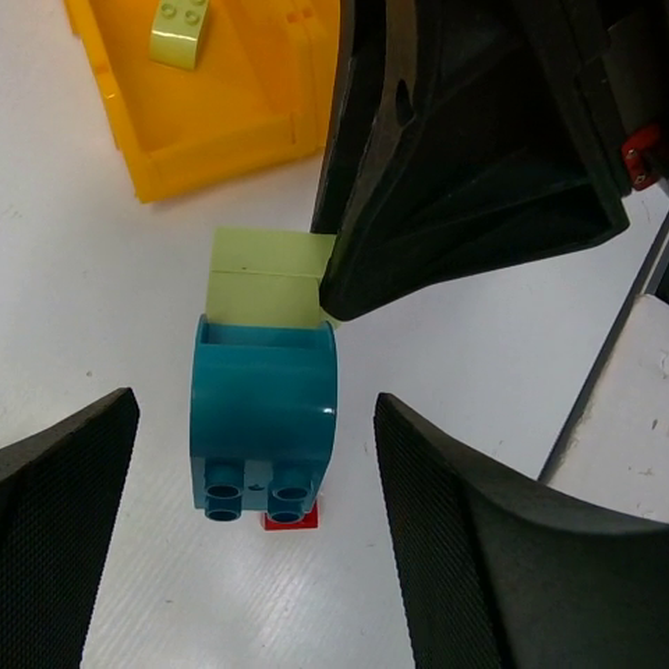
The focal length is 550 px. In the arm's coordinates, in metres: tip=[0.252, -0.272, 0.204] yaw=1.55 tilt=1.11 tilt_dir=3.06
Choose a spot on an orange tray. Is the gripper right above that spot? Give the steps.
Orange tray: at (252, 80)
Where the gripper would land: (252, 402)
Gap right in the image ≈ 0.009 m
Gap up in the image ≈ 0.245 m
Image right, in the arm's axes = (cos(yaw), sin(yaw)) = (cos(1.55), sin(1.55)) = (0.021, 1.000)
Image up, in the arm's axes = (-sin(yaw), cos(yaw)) = (-1.000, 0.021)
Move = gap right · image right + gap up · image up = 0.009 · (0.021, 1.000) + 0.245 · (-1.000, 0.021) = (-0.245, 0.014) m
Goal = tip + move = (0.252, -0.272) + (-0.245, 0.014) = (0.007, -0.258) m
Distance to move = √((-0.245)² + 0.014²) = 0.245 m
Lined up (within 0.02 m)? 0.245 ≥ 0.02, so no
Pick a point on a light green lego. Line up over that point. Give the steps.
Light green lego: at (179, 24)
Where the gripper would land: (252, 402)
Gap right in the image ≈ -0.043 m
Gap up in the image ≈ 0.267 m
Image right, in the arm's axes = (cos(yaw), sin(yaw)) = (cos(1.55), sin(1.55)) = (0.021, 1.000)
Image up, in the arm's axes = (-sin(yaw), cos(yaw)) = (-1.000, 0.021)
Move = gap right · image right + gap up · image up = -0.043 · (0.021, 1.000) + 0.267 · (-1.000, 0.021) = (-0.268, -0.037) m
Goal = tip + move = (0.252, -0.272) + (-0.268, -0.037) = (-0.016, -0.309) m
Distance to move = √((-0.268)² + (-0.037)²) = 0.271 m
Lined up before the move (within 0.02 m)? 0.271 ≥ 0.02, so no
